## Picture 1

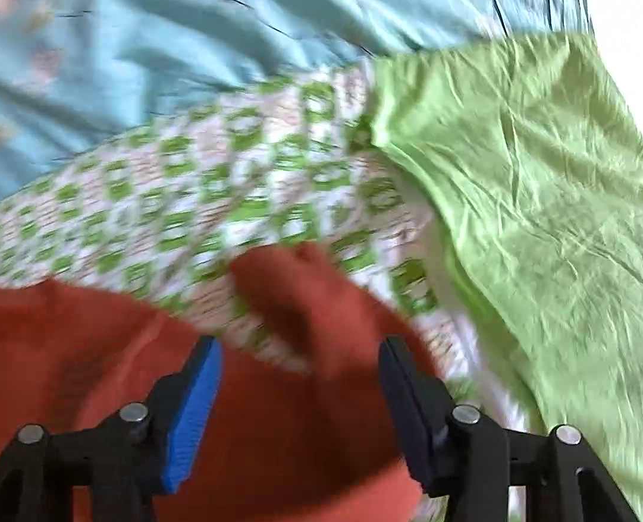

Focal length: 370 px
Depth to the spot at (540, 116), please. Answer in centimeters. Around 37.9 centimetres.
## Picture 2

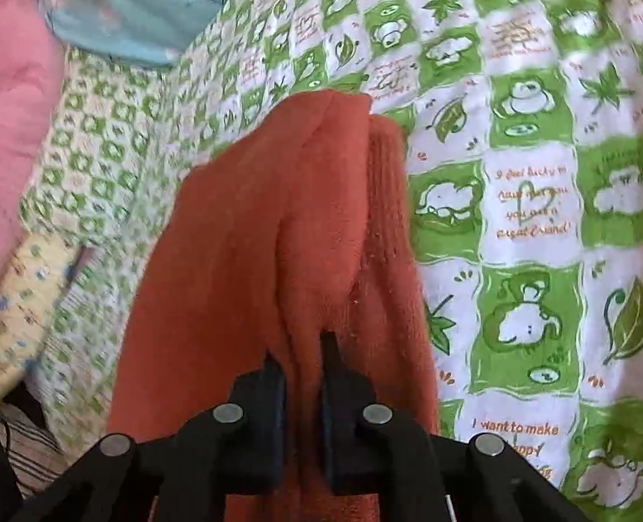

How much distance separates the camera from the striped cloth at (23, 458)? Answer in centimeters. Around 42.3 centimetres.
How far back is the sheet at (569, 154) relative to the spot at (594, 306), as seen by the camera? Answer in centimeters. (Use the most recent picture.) Around 2.1 centimetres.
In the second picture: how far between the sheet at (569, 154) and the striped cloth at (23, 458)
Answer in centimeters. Around 81.7 centimetres.
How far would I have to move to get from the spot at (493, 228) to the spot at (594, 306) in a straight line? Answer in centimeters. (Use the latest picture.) Around 5.1 centimetres.
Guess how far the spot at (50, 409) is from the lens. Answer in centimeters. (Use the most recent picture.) Around 51.2 centimetres.
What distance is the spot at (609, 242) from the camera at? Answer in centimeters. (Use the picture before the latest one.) Around 25.5 centimetres.
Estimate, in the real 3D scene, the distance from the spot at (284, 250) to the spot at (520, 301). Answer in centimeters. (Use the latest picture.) Around 8.5 centimetres.
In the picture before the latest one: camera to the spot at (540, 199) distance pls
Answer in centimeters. Around 30.4 centimetres.
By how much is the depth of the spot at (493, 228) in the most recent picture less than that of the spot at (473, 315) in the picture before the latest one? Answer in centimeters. 11.1 centimetres.
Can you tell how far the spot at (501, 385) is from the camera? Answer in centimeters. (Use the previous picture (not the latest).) Around 20.4 centimetres.
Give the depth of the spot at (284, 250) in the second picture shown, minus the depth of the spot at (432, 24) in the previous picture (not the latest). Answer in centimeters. -24.1 centimetres.
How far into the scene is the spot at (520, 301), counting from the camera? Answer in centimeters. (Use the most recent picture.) Around 11.6 centimetres.
